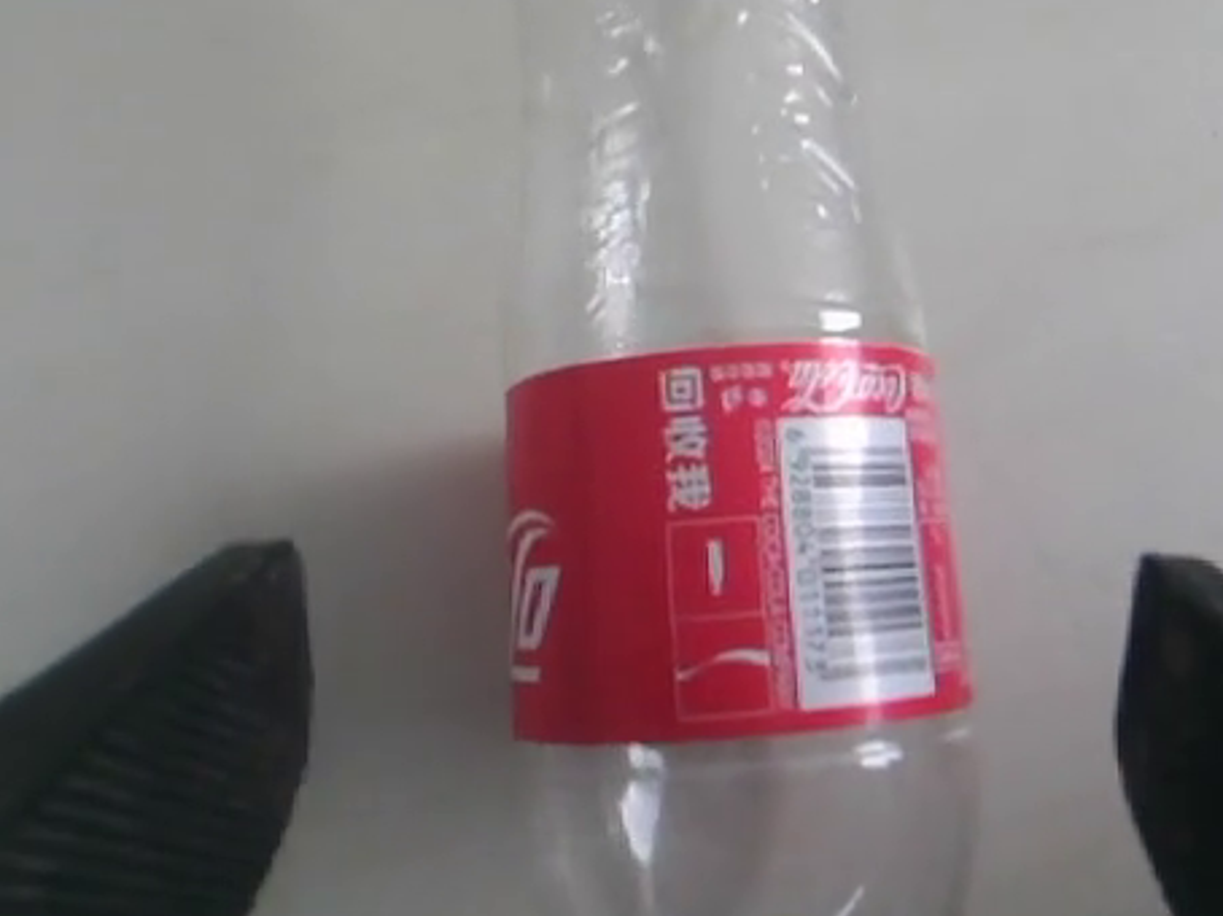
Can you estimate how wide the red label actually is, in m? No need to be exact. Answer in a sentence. It measures about 0.06 m.
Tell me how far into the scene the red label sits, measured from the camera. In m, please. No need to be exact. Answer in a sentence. Its depth is about 0.16 m.
